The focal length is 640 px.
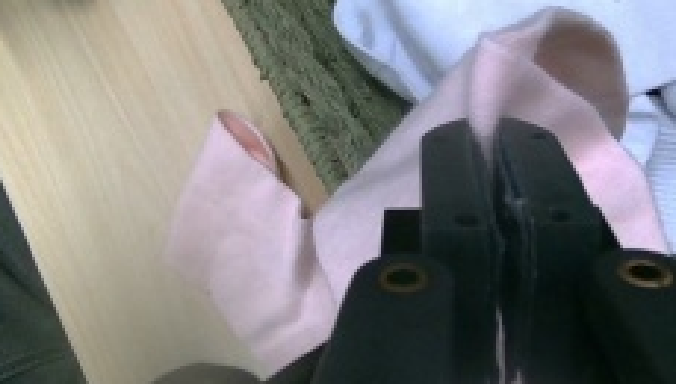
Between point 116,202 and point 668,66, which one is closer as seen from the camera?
point 668,66

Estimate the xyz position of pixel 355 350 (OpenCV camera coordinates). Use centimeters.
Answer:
(0.2, 1.5, 6.2)

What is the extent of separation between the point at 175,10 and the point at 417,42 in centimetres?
15.8

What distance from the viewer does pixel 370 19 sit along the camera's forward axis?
0.297 m

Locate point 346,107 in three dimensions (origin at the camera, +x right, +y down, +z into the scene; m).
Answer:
(0.005, -0.039, 0.297)

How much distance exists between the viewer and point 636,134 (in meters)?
0.254

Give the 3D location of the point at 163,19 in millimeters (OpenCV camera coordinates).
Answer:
(-96, -97, 367)

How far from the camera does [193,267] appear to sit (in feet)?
1.153

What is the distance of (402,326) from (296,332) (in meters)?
0.272

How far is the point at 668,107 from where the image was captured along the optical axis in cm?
25.3

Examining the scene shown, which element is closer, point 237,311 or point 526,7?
point 526,7

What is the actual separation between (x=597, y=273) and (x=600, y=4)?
0.742 ft

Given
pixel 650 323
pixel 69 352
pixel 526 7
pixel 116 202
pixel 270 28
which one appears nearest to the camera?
pixel 650 323

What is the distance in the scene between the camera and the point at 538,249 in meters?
0.077

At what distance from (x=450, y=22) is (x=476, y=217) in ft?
0.679

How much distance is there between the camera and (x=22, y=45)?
398mm

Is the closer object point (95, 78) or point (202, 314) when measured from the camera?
point (202, 314)

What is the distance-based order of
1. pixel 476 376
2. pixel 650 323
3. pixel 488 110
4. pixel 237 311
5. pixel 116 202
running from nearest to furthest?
pixel 650 323, pixel 476 376, pixel 488 110, pixel 237 311, pixel 116 202

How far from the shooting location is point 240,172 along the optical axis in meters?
0.345

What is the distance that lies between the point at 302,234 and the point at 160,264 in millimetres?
81

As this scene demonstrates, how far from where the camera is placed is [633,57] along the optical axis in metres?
0.251

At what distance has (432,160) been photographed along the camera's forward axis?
0.097 metres

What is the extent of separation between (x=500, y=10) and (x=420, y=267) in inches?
8.77
